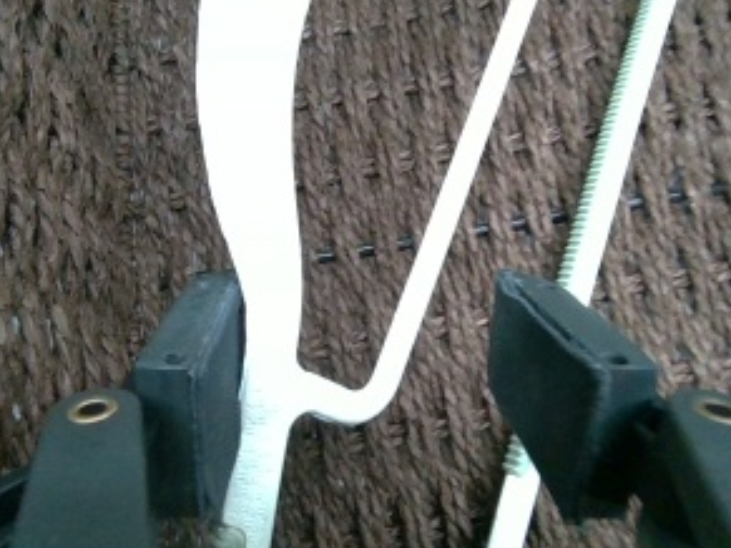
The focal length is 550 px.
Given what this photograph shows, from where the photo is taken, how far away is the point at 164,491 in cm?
6.6

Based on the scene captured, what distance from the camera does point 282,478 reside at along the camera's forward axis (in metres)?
0.149

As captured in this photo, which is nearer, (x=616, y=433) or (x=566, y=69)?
(x=616, y=433)

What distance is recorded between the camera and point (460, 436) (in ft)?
0.510

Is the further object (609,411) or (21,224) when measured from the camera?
(21,224)

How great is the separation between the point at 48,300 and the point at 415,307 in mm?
98

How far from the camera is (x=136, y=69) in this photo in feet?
0.572

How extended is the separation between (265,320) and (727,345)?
0.144 m

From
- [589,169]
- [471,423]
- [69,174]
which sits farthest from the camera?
[589,169]

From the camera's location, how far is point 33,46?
0.109 meters

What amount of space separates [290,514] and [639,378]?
10.8cm

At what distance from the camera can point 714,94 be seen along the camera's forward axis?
0.185 meters

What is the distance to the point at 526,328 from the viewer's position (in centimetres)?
8.7

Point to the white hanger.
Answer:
(249, 207)

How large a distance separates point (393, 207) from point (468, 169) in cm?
2.7

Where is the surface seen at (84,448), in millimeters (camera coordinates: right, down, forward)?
(-29, 18, 53)

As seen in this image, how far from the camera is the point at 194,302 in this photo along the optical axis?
81mm

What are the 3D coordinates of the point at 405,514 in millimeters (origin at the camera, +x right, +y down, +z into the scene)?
(11, 66, 150)
